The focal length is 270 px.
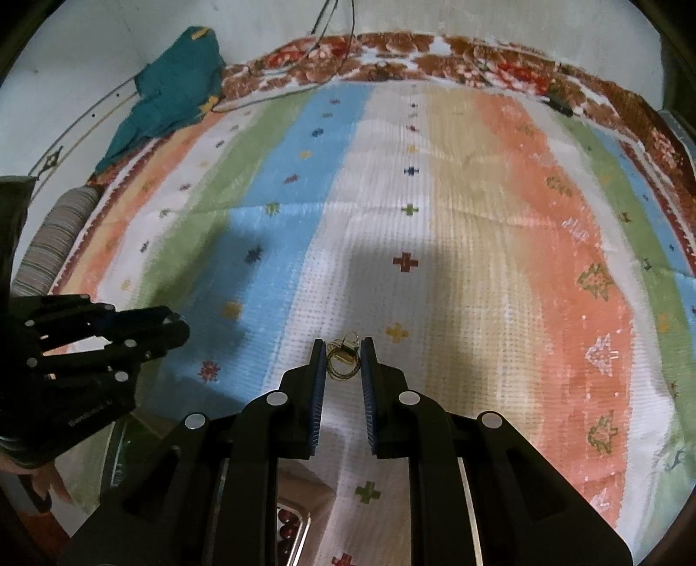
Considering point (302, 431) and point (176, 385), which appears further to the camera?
point (176, 385)

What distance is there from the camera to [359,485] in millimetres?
133

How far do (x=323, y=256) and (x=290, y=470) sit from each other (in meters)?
0.170

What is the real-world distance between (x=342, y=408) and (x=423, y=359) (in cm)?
6.3

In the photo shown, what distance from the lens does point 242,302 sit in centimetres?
21.9

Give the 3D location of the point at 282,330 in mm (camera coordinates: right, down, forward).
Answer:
(-49, 35, 199)

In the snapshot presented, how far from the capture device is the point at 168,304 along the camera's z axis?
0.746 ft

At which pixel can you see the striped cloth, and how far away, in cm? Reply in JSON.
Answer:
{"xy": [479, 261], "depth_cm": 19.8}

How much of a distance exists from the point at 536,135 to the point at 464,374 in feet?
1.297

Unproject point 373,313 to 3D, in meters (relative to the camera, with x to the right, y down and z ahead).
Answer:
(0.019, 0.021, 0.193)

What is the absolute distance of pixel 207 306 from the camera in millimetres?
222

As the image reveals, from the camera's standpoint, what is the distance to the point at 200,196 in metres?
0.315

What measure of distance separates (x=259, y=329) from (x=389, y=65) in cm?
66.0

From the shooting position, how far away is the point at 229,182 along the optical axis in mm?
320

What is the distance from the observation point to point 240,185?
12.18 inches

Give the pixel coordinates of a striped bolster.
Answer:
(57,235)

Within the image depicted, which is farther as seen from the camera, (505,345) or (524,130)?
(524,130)

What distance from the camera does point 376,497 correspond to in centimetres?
12.6

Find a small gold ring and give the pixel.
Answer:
(344, 360)
